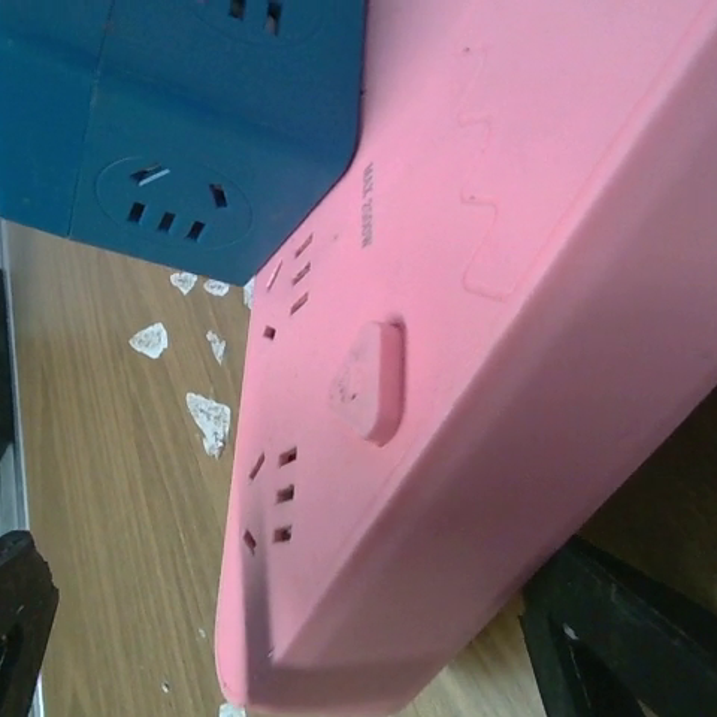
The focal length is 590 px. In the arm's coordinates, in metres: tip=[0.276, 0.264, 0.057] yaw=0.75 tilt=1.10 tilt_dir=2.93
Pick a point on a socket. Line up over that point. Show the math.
Socket: pixel (511, 299)
Going straight down, the gripper lands at: (286, 561)
Offset right in the image ≈ 0.052 m
Offset up in the image ≈ 0.022 m
Image right, in the arm's axes = (cos(yaw), sin(yaw)) = (cos(0.75), sin(0.75)) = (0.732, 0.682)
Image up, in the arm's axes = (-sin(yaw), cos(yaw)) = (-0.682, 0.732)
Move = offset right × image right + offset up × image up = 0.052 × (0.732, 0.682) + 0.022 × (-0.682, 0.732) = (0.023, 0.052) m
Goal = tip + move = (0.276, 0.264) + (0.023, 0.052) = (0.299, 0.316) m
Length of the move = √(0.023² + 0.052²) = 0.057 m
Lined up to begin with (within 0.02 m)? 0.057 ≥ 0.02, so no
